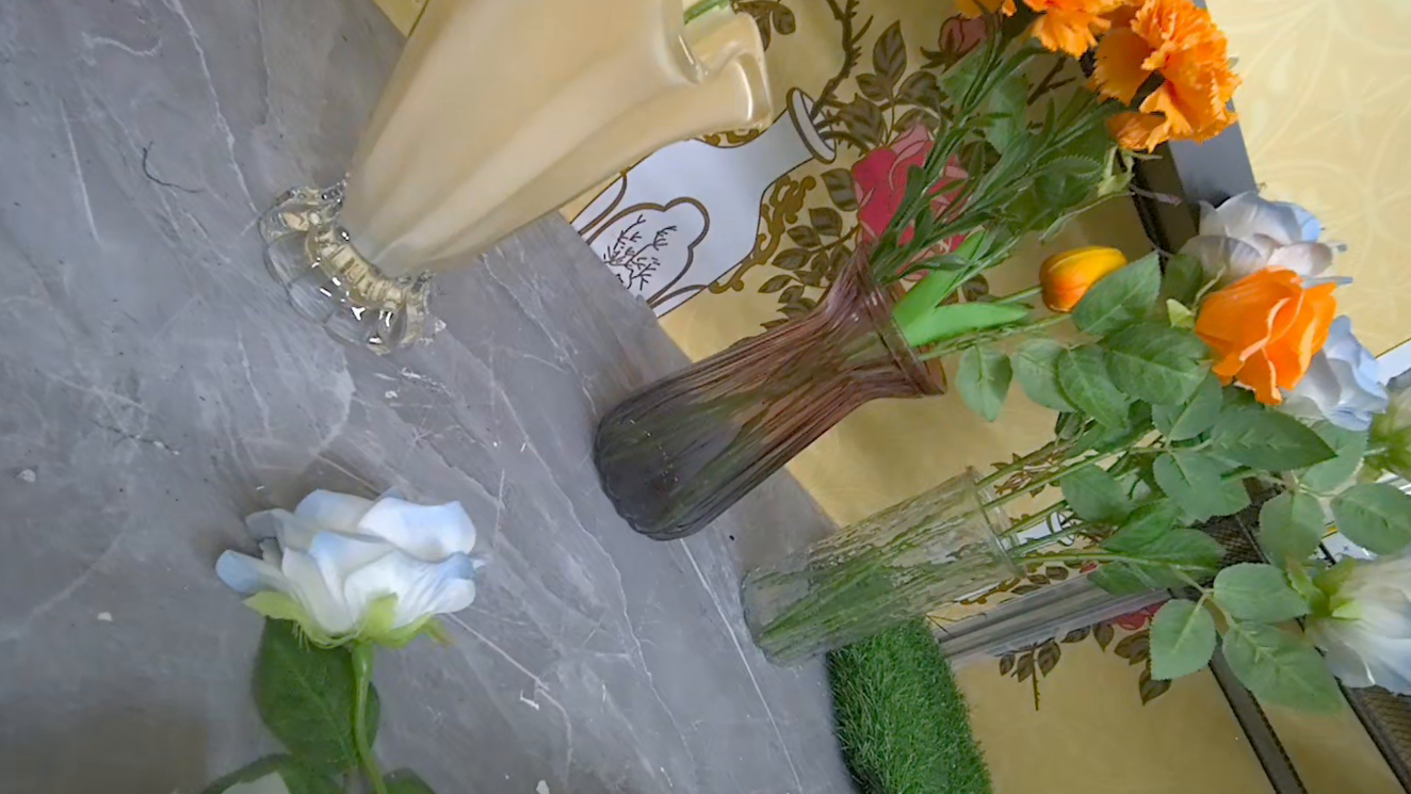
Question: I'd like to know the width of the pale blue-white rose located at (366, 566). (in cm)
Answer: To fit around the pale blue-white rose located at (366, 566), the fingers should spread 5.3 cm.

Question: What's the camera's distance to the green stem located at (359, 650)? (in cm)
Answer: In this image, the depth of the green stem located at (359, 650) is roughly 29.0 cm.

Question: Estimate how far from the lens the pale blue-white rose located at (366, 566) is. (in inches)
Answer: Measured from the camera, the pale blue-white rose located at (366, 566) is 10.6 in away.

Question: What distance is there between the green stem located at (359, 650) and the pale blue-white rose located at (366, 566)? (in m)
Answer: A straight line from the green stem located at (359, 650) to the pale blue-white rose located at (366, 566) would be 0.042 m long.

